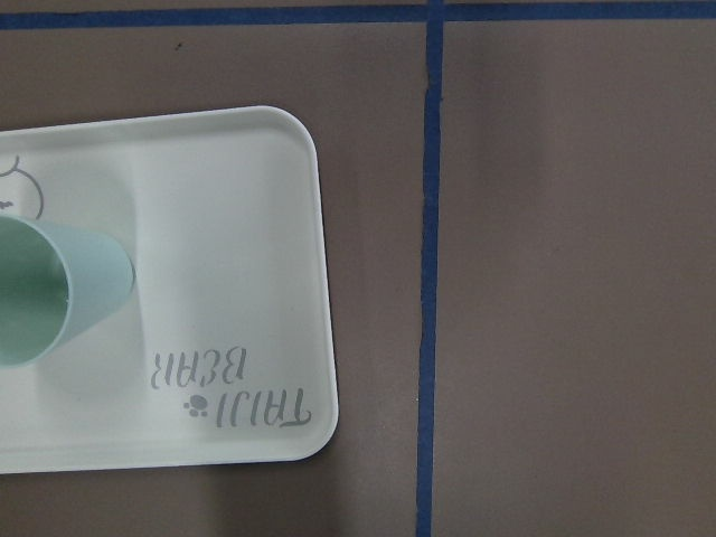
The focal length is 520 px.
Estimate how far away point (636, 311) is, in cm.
32.2
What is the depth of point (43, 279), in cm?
32.8
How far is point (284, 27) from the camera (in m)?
0.318
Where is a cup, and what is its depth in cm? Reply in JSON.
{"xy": [78, 262], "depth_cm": 26.9}
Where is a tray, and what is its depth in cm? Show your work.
Position in the image: (213, 369)
Endpoints: (154, 118), (170, 464)
Apparent size = √((170 − 154)² + (464 − 118)²) = 346 px
Real size ≈ 22.4 cm
Distance from the camera = focal length × real size / apparent size = 520 × 22.4 / 346 = 33.7 cm
